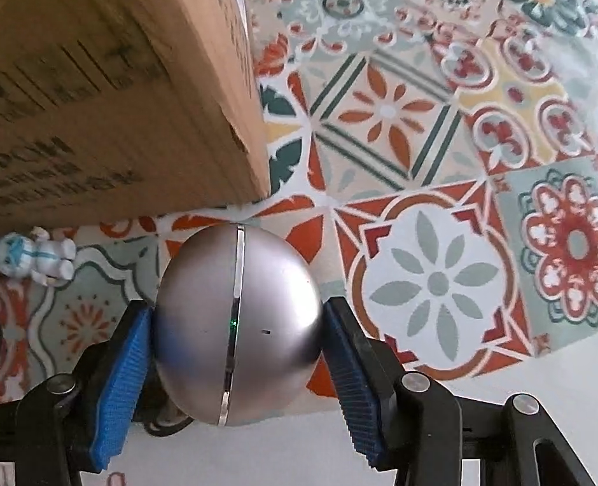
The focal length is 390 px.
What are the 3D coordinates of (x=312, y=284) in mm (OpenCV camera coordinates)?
(4, 12, 118)

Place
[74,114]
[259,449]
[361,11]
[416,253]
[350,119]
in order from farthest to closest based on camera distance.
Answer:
[361,11] → [350,119] → [416,253] → [259,449] → [74,114]

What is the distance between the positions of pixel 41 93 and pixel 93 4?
3.9 centimetres

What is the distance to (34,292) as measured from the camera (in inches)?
7.73

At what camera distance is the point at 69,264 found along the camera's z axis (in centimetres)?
19.2

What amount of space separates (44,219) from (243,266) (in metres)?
0.146

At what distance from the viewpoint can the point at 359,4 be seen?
0.242 meters

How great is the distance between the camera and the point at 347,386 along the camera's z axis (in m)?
0.097

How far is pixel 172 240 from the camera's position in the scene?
0.199m

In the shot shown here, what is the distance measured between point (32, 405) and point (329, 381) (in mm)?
134

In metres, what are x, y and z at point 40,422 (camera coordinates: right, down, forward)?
(-0.049, 0.038, 0.060)

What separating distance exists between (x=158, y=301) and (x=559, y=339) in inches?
7.56

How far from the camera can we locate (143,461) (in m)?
0.166

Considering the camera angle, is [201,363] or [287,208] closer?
[201,363]

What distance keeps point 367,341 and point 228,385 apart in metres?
0.041

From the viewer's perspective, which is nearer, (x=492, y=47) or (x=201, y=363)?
(x=201, y=363)

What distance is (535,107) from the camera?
0.681 feet

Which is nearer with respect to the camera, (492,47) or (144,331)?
(144,331)

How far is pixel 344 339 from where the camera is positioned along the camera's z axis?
0.103 meters

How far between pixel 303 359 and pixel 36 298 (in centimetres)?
17.7

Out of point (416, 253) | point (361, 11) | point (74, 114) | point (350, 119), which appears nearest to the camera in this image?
point (74, 114)

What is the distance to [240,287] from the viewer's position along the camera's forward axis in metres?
0.107

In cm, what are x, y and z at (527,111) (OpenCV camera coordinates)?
(14.8, -7.7, 20.7)
